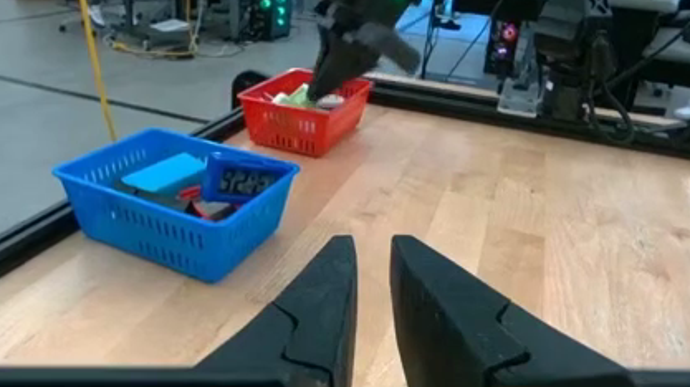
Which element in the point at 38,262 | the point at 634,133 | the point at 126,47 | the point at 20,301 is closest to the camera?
the point at 20,301

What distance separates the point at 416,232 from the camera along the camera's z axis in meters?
0.460

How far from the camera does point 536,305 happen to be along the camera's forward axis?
1.264 feet

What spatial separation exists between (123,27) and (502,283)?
4.368 m

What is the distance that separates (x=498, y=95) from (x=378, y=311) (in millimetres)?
522

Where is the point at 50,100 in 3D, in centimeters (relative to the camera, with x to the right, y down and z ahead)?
(-173.9, -55.0, 304.5)

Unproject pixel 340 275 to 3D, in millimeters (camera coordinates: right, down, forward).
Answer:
(-1, 13, 86)

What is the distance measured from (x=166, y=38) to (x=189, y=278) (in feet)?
13.288

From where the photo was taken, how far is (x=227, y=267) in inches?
14.77

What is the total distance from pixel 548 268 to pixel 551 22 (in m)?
0.370

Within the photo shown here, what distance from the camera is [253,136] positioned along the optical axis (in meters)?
0.601

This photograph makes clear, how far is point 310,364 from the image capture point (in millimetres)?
60

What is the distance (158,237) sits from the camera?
36.6 cm

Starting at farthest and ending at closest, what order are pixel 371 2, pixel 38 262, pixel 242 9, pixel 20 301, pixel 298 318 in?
pixel 242 9, pixel 371 2, pixel 38 262, pixel 20 301, pixel 298 318

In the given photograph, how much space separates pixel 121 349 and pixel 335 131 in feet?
1.123

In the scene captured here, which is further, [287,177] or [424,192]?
[424,192]

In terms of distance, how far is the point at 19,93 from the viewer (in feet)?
10.236

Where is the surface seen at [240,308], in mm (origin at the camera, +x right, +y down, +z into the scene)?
(-69, 75, 355)

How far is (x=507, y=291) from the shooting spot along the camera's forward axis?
1.300 feet

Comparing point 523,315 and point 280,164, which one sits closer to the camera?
point 523,315

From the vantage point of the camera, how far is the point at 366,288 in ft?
1.265

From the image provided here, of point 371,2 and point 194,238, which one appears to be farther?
point 371,2

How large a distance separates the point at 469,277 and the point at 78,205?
369 millimetres
